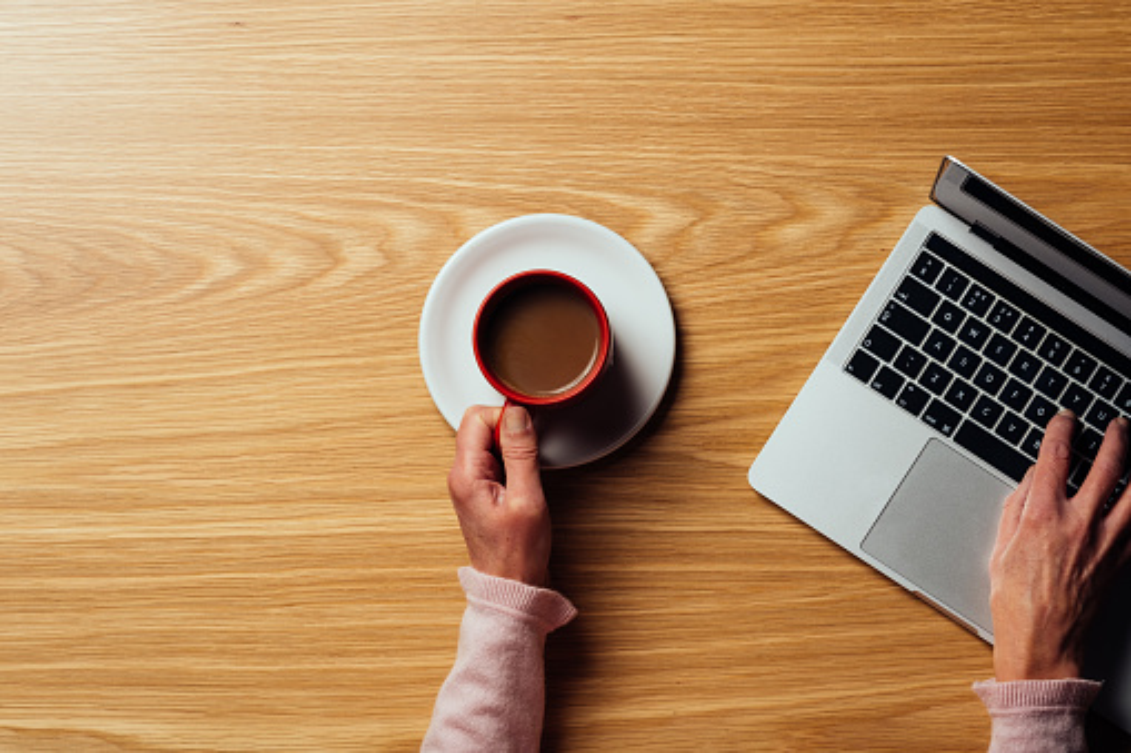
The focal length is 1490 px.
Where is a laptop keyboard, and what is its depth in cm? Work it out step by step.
Location: (989, 363)
Edge pixels: (883, 309), (1125, 476)
Apparent size = sqrt((1125 - 883)^2 + (476 - 309)^2) = 294 px
Actual size ≈ 18.4 cm
Depth = focal length * actual size / apparent size = 1490 * 18.4 / 294 = 93.3 cm
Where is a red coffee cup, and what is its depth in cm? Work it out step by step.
Location: (541, 338)
Edge pixels: (532, 269), (552, 405)
Apparent size = sqrt((552 - 532)^2 + (405 - 269)^2) = 137 px
Actual size ≈ 8.5 cm
Depth = focal length * actual size / apparent size = 1490 * 8.5 / 137 = 92.4 cm
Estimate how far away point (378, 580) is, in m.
0.976
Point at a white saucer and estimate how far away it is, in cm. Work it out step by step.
Location: (612, 289)
Edge pixels: (436, 276), (667, 383)
Apparent size = sqrt((667 - 436)^2 + (383 - 276)^2) = 255 px
Actual size ≈ 16.3 cm
Depth = focal length * actual size / apparent size = 1490 * 16.3 / 255 = 95.2 cm
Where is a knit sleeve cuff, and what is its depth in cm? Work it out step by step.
Location: (1036, 694)
Edge pixels: (974, 691), (1098, 691)
Apparent size = 1098 - 974 = 124 px
Actual size ≈ 7.6 cm
Depth = focal length * actual size / apparent size = 1490 * 7.6 / 124 = 91.3 cm
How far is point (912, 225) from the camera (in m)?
0.949
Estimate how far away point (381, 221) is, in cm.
98.8
